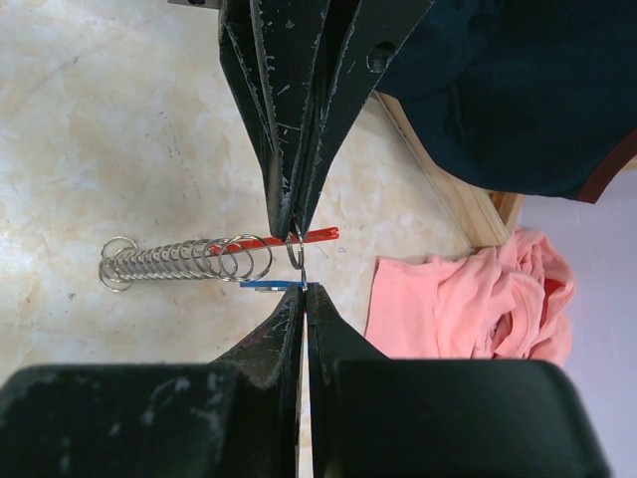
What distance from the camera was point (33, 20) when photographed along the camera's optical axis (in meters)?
0.24

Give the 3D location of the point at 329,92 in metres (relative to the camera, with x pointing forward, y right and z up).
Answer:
(0.114, 0.003, 0.044)

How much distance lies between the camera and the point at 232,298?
30.6 cm

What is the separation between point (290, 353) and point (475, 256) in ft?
1.53

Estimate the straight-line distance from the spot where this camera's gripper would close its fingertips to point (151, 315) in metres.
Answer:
0.16

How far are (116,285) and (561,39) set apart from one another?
1.365ft

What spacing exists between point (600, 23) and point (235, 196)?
13.13 inches

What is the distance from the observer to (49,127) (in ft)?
0.78

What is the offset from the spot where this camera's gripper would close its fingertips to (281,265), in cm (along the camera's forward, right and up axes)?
(18.9, -2.8, 0.0)

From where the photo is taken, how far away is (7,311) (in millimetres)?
217

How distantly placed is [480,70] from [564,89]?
0.09 metres

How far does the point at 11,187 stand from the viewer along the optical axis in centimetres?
22.3

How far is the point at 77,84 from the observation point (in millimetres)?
248

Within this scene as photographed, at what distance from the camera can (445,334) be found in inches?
18.16

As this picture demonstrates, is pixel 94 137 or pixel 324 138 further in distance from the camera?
pixel 94 137

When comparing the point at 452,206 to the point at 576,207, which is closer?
the point at 452,206

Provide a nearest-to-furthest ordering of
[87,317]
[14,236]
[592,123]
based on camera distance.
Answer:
1. [14,236]
2. [87,317]
3. [592,123]

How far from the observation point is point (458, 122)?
1.338 feet

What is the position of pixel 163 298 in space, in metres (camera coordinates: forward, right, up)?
(0.273, -0.108, -0.039)

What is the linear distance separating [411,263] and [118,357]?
31.5 cm

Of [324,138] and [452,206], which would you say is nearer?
[324,138]

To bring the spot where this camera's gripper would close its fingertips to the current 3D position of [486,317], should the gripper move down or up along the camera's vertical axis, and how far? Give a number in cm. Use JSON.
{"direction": "down", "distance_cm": 7.3}

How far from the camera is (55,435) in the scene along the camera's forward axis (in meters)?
0.03

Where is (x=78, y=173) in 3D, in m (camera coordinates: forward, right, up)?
(0.245, -0.152, 0.043)

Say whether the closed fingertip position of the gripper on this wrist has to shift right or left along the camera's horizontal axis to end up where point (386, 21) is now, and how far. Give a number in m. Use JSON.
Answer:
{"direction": "right", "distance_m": 0.021}

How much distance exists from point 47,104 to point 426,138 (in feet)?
1.07

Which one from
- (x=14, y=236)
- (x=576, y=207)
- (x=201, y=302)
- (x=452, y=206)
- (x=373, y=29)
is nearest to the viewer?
(x=373, y=29)
